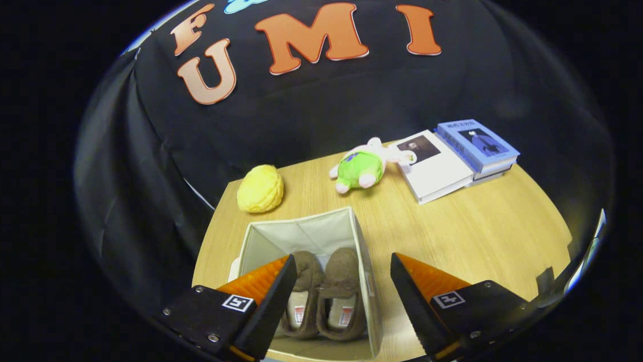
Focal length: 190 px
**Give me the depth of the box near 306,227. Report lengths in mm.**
293 mm

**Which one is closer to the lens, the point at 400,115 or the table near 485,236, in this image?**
the table near 485,236

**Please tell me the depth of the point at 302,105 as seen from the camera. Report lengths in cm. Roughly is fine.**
63 cm

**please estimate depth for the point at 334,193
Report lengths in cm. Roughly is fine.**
55 cm

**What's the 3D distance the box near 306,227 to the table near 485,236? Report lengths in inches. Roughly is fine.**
15 in

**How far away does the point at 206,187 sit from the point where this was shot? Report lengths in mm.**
884 mm

